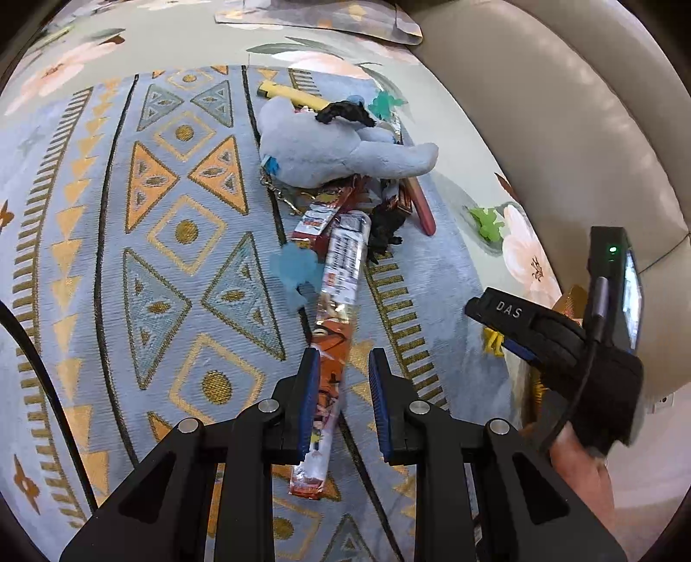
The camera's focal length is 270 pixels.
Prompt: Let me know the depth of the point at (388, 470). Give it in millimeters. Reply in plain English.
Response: From the lens, the point at (388, 470) is about 149 mm away.

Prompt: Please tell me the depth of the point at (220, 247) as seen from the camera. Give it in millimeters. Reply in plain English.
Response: From where the picture was taken, the point at (220, 247) is about 153 mm away.

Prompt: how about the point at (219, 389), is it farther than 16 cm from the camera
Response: No

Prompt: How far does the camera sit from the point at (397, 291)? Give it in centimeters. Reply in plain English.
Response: In this image, the depth of the point at (397, 291) is roughly 20.2 cm.

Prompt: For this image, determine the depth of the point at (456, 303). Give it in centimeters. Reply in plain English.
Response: The distance between the lens and the point at (456, 303) is 22.7 cm.

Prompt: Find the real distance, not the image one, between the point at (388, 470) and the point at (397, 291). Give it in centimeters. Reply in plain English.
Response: The 3D distance between the point at (388, 470) and the point at (397, 291) comes to 13.4 cm.

